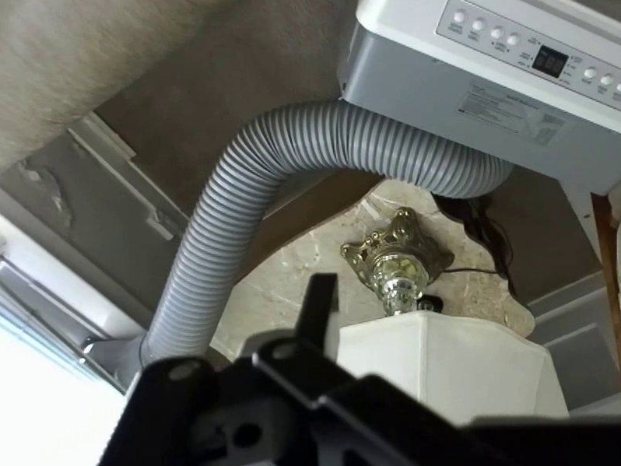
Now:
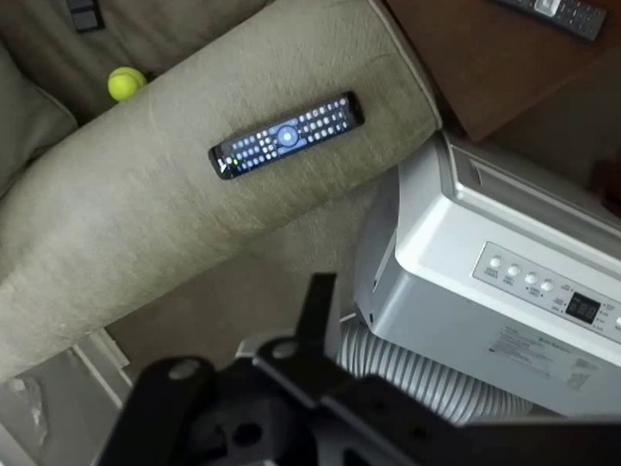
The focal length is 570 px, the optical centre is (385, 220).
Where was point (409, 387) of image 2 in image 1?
[392, 157]
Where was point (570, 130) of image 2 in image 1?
out of view
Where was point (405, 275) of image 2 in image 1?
[369, 37]
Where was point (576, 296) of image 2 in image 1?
[543, 49]
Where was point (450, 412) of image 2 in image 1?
[430, 176]
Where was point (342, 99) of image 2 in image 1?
out of view
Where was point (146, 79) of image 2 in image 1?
out of view
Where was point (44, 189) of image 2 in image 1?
out of view
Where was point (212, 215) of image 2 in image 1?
out of view
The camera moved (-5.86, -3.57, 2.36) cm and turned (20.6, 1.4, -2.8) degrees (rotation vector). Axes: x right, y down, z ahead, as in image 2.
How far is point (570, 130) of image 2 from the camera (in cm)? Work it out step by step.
Match in image 1: out of view, so can't triangulate
Estimated depth ≈ 156.6 cm
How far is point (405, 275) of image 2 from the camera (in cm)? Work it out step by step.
Match in image 1: (369, 37)
Lens distortion: small
With the camera's turn undone = (369, 37) rotated by (-20.6, -1.4, 2.8) degrees = (360, 247)
Shift in x = 360 - 405 = -45 px
Pixels from centre = 360 - 385 = -25 px
Depth = (focal length × move right - pixels from centre × move ahead) / shift = (570 × (-5.86) - (-25) × 2.36) / (-45) = (-3340.2 - (-59)) / (-45) = -3281.2 / (-45) = 72.9 cm
